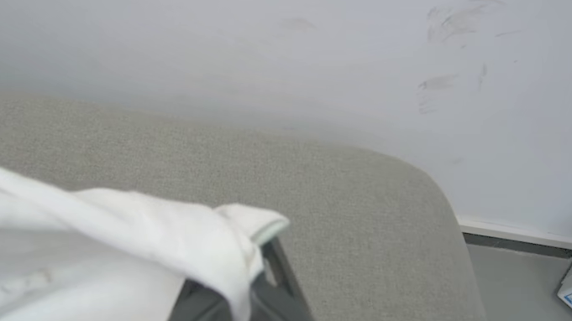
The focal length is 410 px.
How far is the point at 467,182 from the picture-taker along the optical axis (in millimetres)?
758

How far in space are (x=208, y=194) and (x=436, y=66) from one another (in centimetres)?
36.7

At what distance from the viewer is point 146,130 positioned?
452 mm

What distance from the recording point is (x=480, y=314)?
414mm

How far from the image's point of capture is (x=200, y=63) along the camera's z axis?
57.8 cm

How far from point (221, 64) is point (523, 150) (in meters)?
0.498

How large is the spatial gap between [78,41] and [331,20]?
33.5 cm

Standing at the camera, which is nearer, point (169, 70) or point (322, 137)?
point (169, 70)

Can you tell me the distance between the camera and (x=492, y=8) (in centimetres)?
53.5

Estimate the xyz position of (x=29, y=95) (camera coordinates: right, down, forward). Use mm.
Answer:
(-293, -76, 448)

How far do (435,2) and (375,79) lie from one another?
118mm

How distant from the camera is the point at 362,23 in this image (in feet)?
1.786

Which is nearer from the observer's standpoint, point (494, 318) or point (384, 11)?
point (384, 11)

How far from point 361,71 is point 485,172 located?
309 millimetres

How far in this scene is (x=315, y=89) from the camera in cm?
61.3

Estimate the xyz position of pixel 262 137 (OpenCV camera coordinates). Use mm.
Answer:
(-28, -27, 489)

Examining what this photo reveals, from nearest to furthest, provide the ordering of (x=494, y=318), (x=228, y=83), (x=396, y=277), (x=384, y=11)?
(x=396, y=277) → (x=384, y=11) → (x=228, y=83) → (x=494, y=318)

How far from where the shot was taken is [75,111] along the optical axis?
446mm

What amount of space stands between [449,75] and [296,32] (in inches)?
8.59

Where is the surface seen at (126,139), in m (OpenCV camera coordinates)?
(-0.171, -0.024, 0.430)

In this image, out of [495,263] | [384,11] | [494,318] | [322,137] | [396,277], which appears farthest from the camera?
[495,263]

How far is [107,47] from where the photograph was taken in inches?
21.82

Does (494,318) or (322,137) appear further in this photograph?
(494,318)
